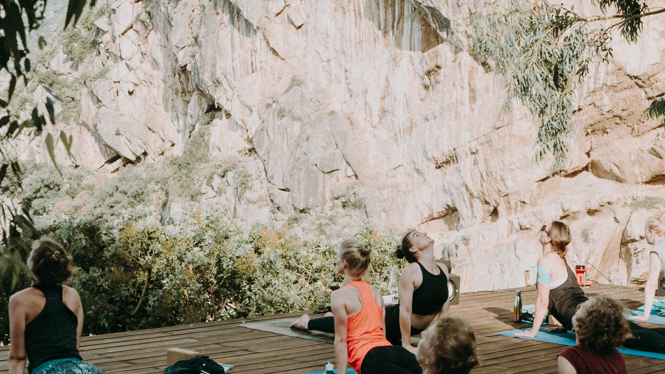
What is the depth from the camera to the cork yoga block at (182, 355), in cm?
578.5
